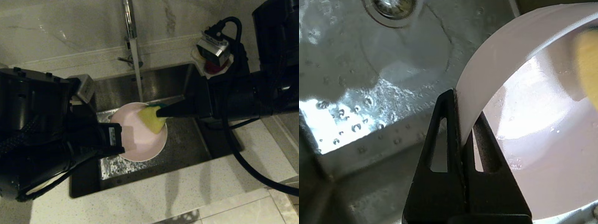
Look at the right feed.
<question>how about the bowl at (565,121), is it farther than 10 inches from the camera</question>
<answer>No</answer>
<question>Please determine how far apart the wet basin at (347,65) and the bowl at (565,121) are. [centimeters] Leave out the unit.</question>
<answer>37</answer>
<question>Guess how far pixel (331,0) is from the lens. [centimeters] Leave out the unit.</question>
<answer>41</answer>
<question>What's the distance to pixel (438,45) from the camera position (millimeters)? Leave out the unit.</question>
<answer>481</answer>
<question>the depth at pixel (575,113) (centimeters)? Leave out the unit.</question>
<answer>19</answer>
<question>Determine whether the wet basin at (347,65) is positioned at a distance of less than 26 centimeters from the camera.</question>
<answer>No</answer>
